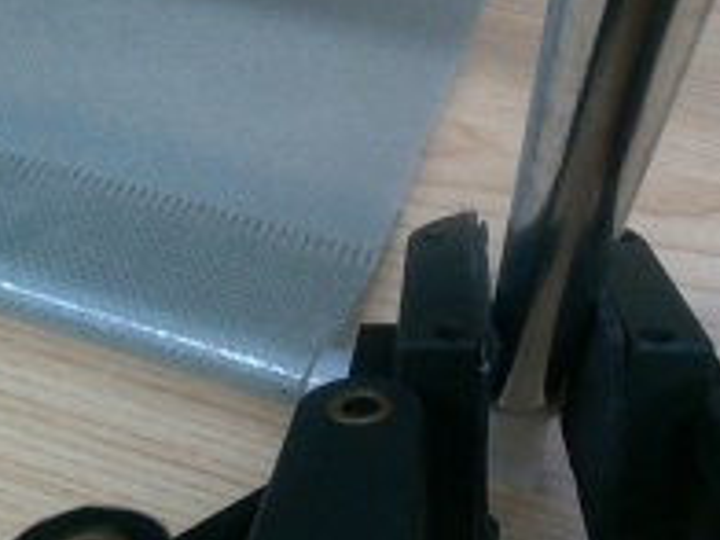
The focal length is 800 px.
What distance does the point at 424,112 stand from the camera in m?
0.156

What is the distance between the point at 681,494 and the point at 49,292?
0.104 meters

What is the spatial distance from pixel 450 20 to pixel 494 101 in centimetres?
2.4

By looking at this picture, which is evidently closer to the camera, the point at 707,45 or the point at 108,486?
the point at 108,486

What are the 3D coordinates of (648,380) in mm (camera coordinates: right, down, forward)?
(27, 10, 72)

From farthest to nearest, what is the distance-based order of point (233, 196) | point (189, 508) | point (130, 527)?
point (233, 196)
point (189, 508)
point (130, 527)

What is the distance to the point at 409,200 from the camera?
14.6cm

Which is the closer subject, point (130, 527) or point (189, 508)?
point (130, 527)

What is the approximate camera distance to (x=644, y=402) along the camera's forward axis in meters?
0.072

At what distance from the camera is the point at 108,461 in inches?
4.92

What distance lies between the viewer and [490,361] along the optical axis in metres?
0.085

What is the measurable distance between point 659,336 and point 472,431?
0.020m

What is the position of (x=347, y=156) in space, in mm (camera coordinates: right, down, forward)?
(-2, -22, 151)

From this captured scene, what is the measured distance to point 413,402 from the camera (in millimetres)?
73

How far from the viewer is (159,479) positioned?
12.3cm

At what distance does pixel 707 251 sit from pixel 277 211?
0.077m

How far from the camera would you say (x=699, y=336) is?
2.89 inches

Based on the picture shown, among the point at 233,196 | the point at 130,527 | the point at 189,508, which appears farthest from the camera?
the point at 233,196

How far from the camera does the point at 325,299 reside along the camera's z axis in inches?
5.27

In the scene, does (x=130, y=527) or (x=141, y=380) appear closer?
(x=130, y=527)

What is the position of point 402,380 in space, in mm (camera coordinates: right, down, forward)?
(4, 11, 78)

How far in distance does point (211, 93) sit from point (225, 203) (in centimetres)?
2.8

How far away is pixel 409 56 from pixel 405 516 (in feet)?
0.400
